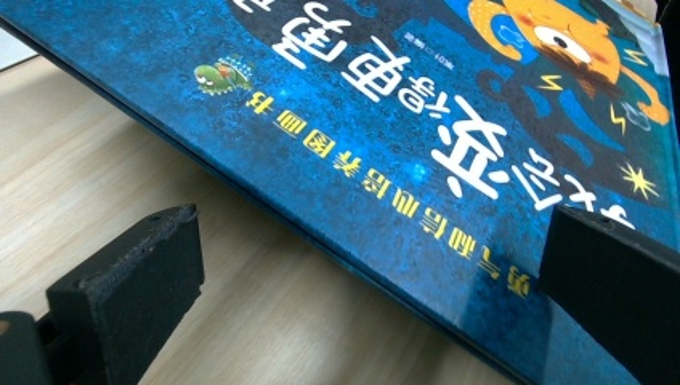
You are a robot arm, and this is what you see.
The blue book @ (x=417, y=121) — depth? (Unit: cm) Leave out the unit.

11.4

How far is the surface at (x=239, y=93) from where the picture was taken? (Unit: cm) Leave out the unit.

9.3

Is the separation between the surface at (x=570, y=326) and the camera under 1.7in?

nope

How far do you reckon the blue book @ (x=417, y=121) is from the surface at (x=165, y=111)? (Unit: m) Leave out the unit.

0.074

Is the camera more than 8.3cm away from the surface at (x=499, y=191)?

yep

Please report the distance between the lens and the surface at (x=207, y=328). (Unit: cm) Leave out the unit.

10.7

